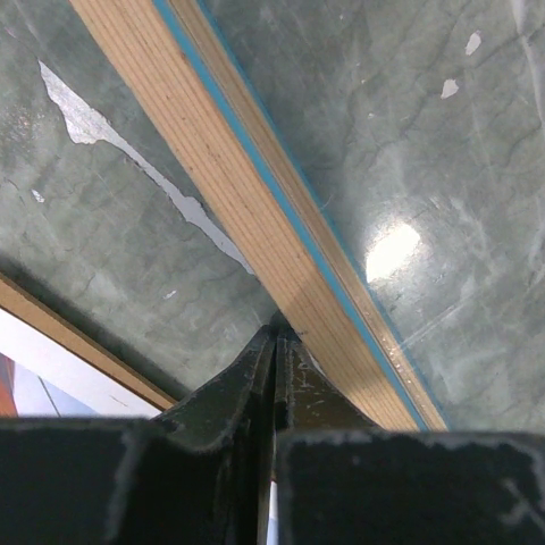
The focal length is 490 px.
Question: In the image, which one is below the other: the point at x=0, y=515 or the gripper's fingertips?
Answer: the point at x=0, y=515

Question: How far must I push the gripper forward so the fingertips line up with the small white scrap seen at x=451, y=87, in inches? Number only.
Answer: 1.1

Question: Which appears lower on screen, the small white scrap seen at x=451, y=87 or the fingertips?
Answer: the fingertips

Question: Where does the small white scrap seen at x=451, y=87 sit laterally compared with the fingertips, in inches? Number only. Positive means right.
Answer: 1.7

